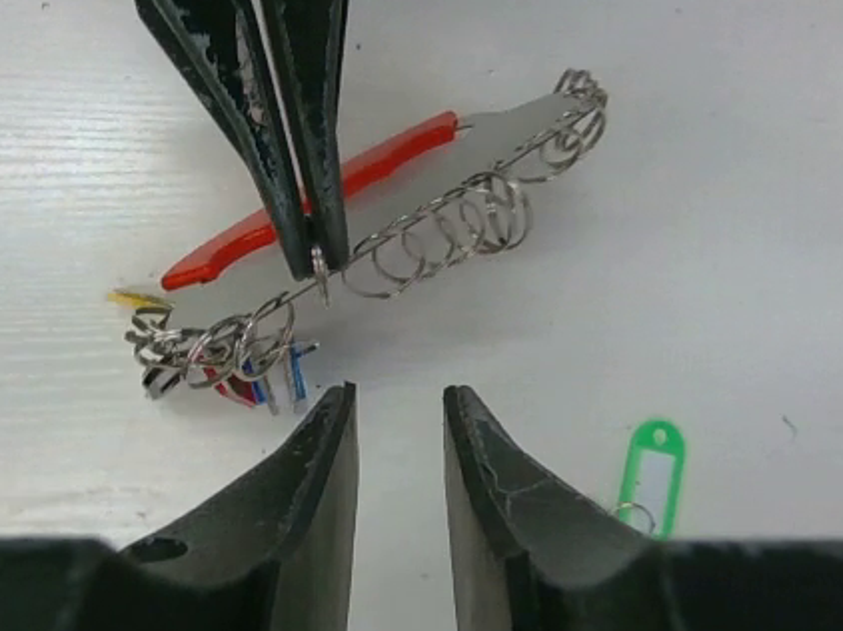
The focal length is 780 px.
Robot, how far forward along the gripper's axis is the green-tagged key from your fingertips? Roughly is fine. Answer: Still 6 centimetres.
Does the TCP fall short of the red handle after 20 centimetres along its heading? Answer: nope
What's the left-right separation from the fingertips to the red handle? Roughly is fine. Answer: Just about 1 centimetre left.
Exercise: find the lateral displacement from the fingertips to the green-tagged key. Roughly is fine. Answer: 9 centimetres right, roughly.
